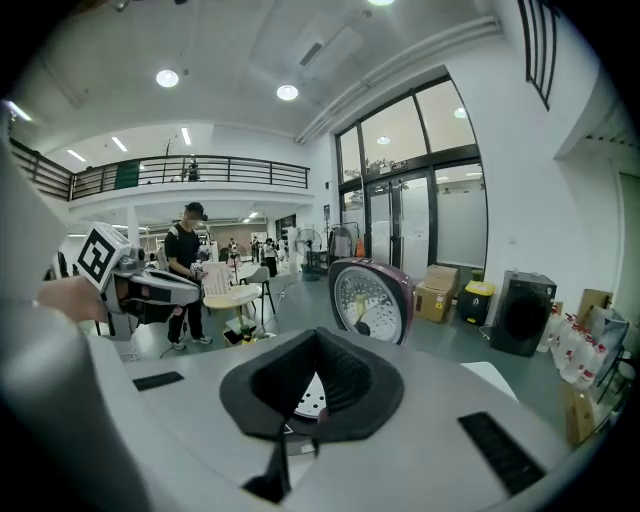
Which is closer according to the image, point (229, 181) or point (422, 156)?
point (422, 156)

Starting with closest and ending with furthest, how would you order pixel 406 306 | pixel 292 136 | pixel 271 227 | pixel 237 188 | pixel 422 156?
1. pixel 406 306
2. pixel 422 156
3. pixel 237 188
4. pixel 292 136
5. pixel 271 227

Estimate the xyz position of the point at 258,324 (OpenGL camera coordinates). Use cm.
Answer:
(-86.6, -105.1, -201.3)

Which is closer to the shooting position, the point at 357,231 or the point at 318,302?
the point at 318,302

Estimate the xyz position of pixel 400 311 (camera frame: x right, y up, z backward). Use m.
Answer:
(0.166, -0.118, -0.270)

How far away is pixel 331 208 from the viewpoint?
4249 mm

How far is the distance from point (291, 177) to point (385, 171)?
302.1cm

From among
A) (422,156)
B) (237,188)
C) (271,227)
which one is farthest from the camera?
(271,227)

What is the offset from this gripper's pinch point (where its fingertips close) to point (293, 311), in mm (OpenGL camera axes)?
(-400, -935, -2324)

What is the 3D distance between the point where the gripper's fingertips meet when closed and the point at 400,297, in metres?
0.23

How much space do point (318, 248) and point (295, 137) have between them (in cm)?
392.6

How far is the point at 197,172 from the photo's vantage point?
9.877ft

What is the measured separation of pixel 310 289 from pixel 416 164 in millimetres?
3440

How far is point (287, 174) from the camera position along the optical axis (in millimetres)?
4584

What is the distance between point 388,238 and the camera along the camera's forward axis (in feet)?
10.44

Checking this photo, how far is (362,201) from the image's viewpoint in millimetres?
3670

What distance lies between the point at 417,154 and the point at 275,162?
3.85 metres

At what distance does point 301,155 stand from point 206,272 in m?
5.10

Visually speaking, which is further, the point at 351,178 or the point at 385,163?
the point at 351,178

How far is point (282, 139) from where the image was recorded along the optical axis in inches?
170.73

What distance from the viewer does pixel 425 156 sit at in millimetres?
2192

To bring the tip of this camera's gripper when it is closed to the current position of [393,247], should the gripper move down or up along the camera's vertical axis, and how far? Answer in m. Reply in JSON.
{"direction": "up", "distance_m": 0.169}

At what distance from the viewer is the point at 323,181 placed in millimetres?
4400

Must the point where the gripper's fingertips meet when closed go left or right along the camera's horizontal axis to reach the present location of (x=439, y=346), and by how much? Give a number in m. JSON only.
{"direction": "right", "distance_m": 1.428}

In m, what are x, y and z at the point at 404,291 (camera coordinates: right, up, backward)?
(0.162, -0.072, -0.255)

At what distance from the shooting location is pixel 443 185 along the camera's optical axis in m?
2.10

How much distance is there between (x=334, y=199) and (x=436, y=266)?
311.9 centimetres
